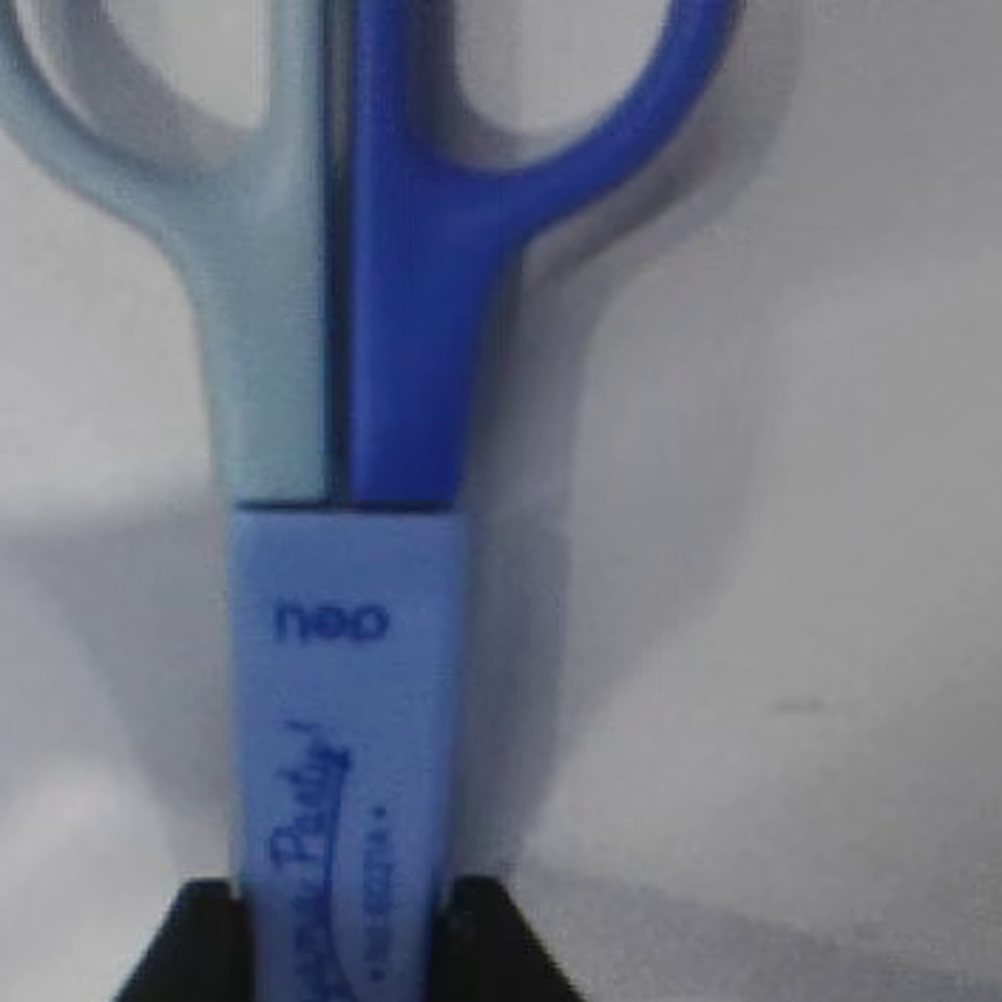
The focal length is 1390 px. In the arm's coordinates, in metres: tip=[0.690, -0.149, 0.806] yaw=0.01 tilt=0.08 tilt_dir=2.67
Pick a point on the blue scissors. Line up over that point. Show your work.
Blue scissors: pixel (350, 540)
Spot straight below the gripper: (333, 921)
Gap right in the image ≈ 0.001 m
Gap up in the image ≈ 0.037 m
Image right, in the arm's axes = (cos(yaw), sin(yaw)) = (cos(0.01), sin(0.01)) = (1.000, 0.010)
Image up, in the arm's axes = (-sin(yaw), cos(yaw)) = (-0.010, 1.000)
Move = gap right × image right + gap up × image up = 0.001 × (1.000, 0.010) + 0.037 × (-0.010, 1.000) = (0.001, 0.037) m
Goal = tip + move = (0.690, -0.149) + (0.001, 0.037) = (0.691, -0.112) m
Distance to move = √(0.001² + 0.037²) = 0.037 m
Lined up before the move (within 0.02 m)? 0.037 ≥ 0.02, so no
